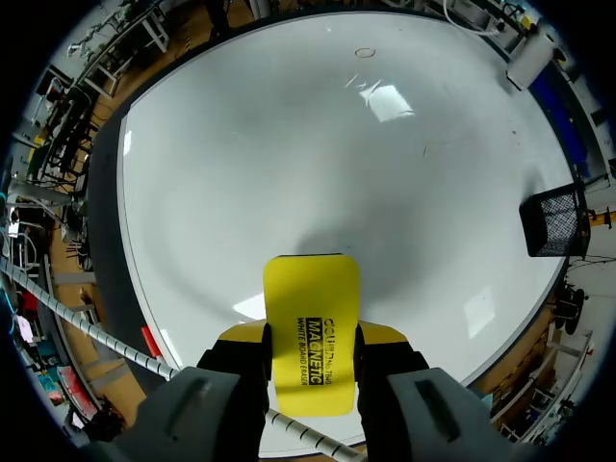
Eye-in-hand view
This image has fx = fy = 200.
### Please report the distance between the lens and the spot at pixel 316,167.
165 millimetres.

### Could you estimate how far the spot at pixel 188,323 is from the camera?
157 millimetres.

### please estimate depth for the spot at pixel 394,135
165 millimetres.

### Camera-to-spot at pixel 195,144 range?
172 millimetres.

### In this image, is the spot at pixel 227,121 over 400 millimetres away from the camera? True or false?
False.

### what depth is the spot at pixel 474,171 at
160 millimetres.

